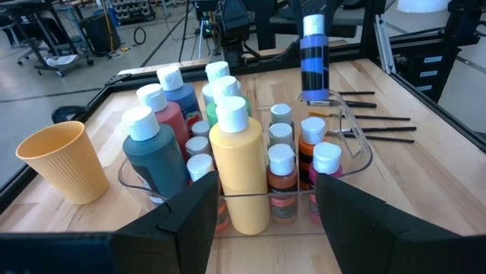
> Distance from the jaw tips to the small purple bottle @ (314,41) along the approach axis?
208 millimeters
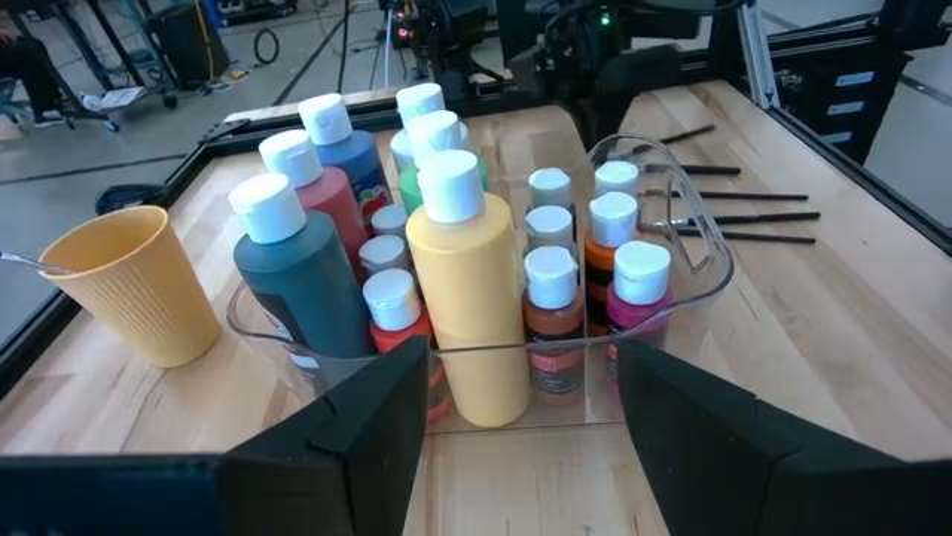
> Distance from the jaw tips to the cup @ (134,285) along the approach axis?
192 millimeters
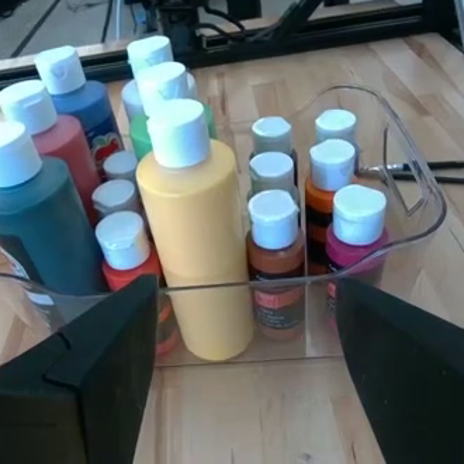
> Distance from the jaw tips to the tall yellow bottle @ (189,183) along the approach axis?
102 millimeters
